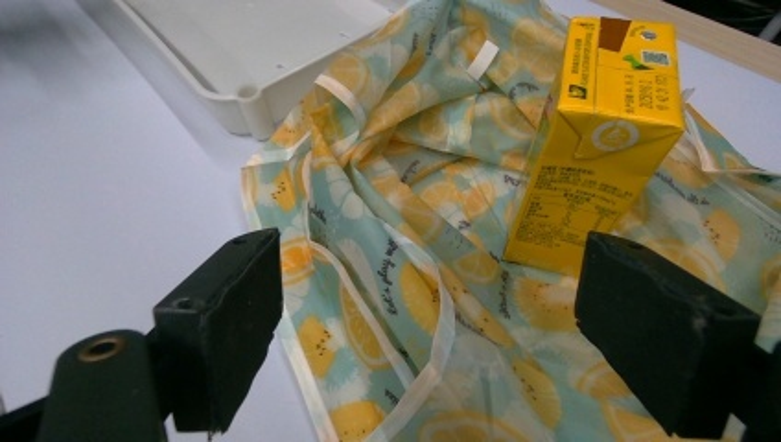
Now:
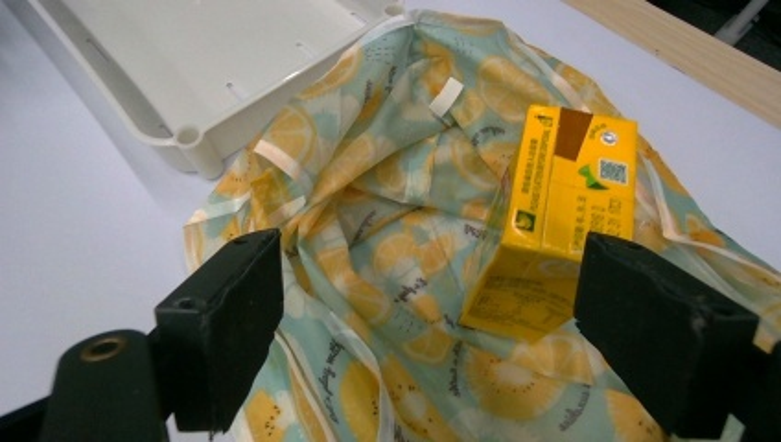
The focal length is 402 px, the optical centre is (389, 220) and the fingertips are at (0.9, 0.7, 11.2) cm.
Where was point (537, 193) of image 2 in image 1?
[586, 73]
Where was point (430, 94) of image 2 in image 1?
[467, 60]
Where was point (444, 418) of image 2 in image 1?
[499, 324]
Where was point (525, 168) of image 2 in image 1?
[573, 58]
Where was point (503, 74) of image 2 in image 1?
[536, 33]
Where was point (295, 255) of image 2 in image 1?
[350, 173]
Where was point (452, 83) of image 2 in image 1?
[488, 46]
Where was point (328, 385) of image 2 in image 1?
[388, 276]
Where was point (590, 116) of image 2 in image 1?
[628, 22]
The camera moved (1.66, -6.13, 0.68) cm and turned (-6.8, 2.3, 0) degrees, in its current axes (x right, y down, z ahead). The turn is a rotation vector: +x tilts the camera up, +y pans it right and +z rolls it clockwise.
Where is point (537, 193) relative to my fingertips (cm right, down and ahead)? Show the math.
In image 1: (586, 73)
Lens distortion: small
Without the rotation = (586, 73) rotated by (6.8, -2.3, 0) degrees = (576, 20)
Parallax in y = 20 - 193 = -173 px
Pixels from centre = 20 - 220 = -200 px
Depth = (focal length * move down - pixels from centre * move ahead) / parallax = (402 * (-6.13) - (-200) * 0.68) / (-173) = (-2464.26 - (-136)) / (-173) = -2328.26 / (-173) = 13.5 cm
Right of the camera = (x - centre x) * depth / focal length = (537 - 389) * 13.5 / 402 = 5.0 cm
Down from the camera = (y - centre y) * depth / focal length = (193 - 220) * 13.5 / 402 = -0.9 cm
Offset = (right, down, depth) - fingertips = (5.0, -0.9, 13.5) - (0.9, 0.7, 11.2) = (4.1, -1.6, 2.3) cm
Between the fingers? no
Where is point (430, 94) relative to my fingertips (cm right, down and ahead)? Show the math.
In image 1: (467, 60)
Lens distortion: small
Without the rotation = (467, 60) rotated by (6.8, -2.3, 0) degrees = (454, 3)
Parallax in y = 3 - 94 = -91 px
Pixels from centre = 3 - 220 = -217 px
Depth = (focal length * move down - pixels from centre * move ahead) / parallax = (402 * (-6.13) - (-217) * 0.68) / (-91) = (-2464.26 - (-147.56)) / (-91) = -2316.7 / (-91) = 25.5 cm
Right of the camera = (x - centre x) * depth / focal length = (430 - 389) * 25.5 / 402 = 2.6 cm
Down from the camera = (y - centre y) * depth / focal length = (94 - 220) * 25.5 / 402 = -8.0 cm
Offset = (right, down, depth) - fingertips = (2.6, -8.0, 25.5) - (0.9, 0.7, 11.2) = (1.7, -8.7, 14.3) cm
Between the fingers? no
